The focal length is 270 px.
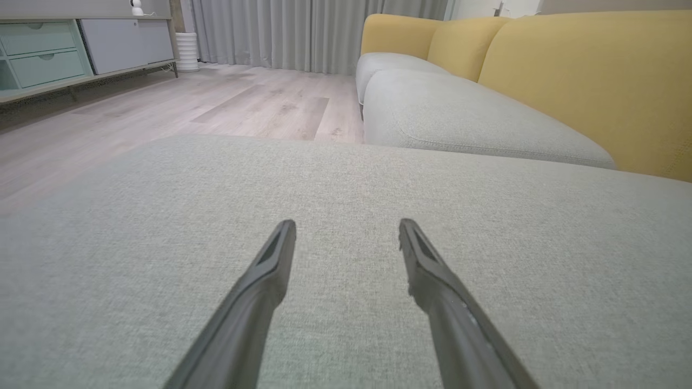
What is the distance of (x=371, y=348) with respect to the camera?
147mm

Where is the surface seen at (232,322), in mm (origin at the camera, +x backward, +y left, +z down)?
(-65, 28, 28)

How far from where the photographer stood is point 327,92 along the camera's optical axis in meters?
2.407

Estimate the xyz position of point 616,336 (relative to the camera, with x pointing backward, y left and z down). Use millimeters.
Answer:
(-159, -172, 83)

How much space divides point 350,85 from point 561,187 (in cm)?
274.1

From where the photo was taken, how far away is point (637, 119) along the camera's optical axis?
609 mm

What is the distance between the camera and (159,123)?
1.418 m

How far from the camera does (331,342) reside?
149 millimetres

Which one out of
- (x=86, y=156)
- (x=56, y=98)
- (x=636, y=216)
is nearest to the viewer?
(x=636, y=216)

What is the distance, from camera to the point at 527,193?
292 millimetres

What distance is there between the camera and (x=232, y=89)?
2194 mm

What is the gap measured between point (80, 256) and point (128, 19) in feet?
8.095

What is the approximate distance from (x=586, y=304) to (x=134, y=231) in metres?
0.340

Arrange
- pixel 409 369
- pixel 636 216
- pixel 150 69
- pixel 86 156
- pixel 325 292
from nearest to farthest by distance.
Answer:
pixel 409 369 → pixel 325 292 → pixel 636 216 → pixel 86 156 → pixel 150 69

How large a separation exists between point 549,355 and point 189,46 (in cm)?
340.2

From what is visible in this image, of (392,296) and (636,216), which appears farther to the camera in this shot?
(636,216)

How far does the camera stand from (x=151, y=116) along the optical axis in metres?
1.506

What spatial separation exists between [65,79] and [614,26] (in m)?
2.486

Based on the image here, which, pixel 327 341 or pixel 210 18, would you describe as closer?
pixel 327 341

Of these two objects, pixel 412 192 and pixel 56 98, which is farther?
pixel 56 98

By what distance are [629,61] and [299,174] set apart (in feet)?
3.010

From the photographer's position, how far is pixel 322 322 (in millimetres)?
157

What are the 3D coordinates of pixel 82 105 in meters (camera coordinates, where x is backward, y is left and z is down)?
(-1.588, 1.660, -0.638)
